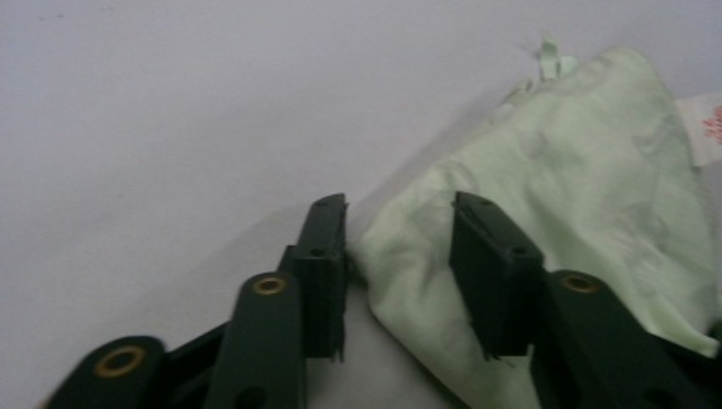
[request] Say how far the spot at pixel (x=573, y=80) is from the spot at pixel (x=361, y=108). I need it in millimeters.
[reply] It comes to 73 millimeters.
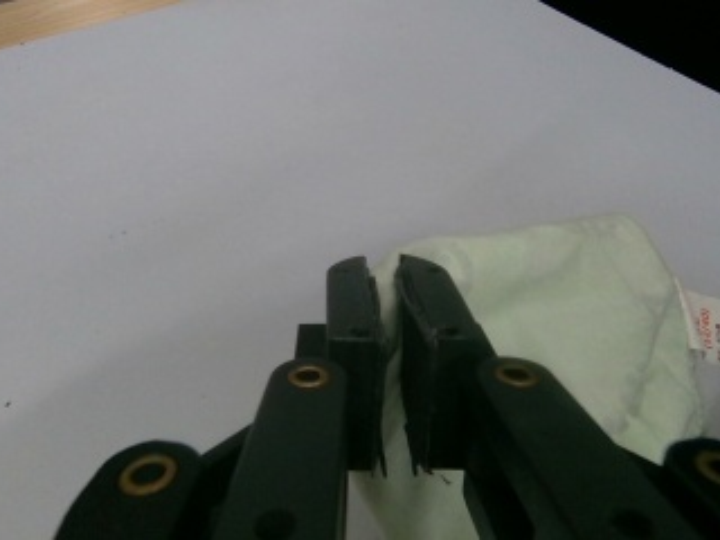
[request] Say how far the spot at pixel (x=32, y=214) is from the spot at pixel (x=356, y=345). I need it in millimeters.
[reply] It comes to 212 millimeters.
